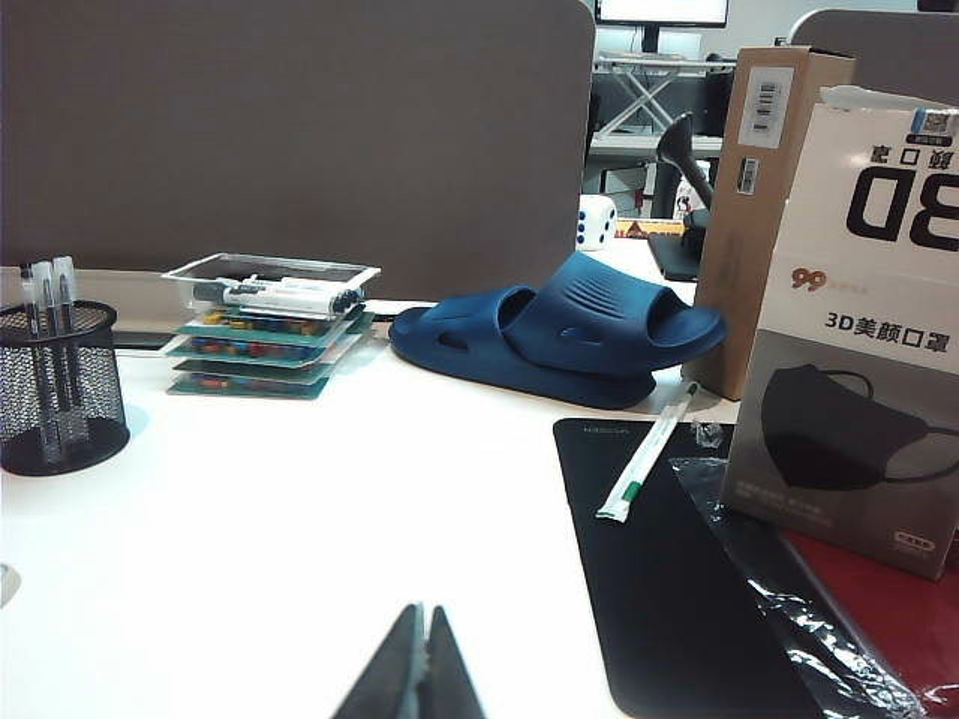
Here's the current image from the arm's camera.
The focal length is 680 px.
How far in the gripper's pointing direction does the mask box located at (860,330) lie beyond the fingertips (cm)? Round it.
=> The forward distance from the fingertips along the gripper's pointing direction to the mask box located at (860,330) is 26 cm.
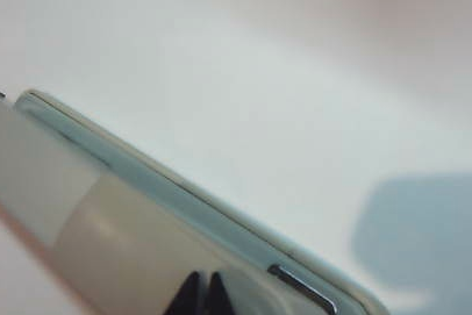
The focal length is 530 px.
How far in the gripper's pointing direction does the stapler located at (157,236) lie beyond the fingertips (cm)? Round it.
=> The forward distance from the fingertips along the gripper's pointing direction to the stapler located at (157,236) is 2 cm.
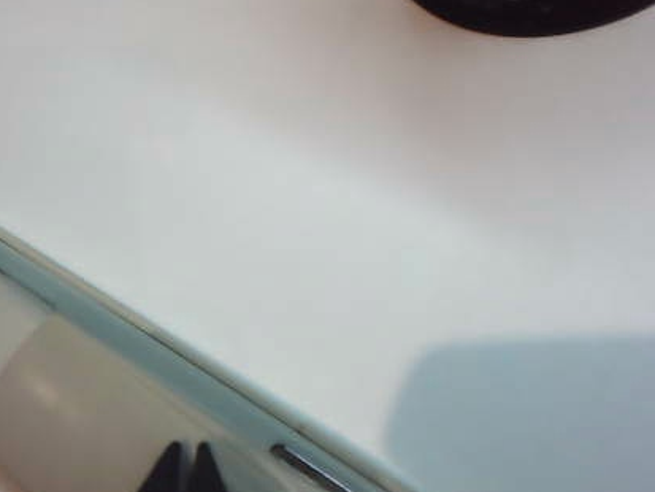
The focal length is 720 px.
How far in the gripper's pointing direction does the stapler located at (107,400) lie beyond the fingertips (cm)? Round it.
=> The forward distance from the fingertips along the gripper's pointing direction to the stapler located at (107,400) is 2 cm.
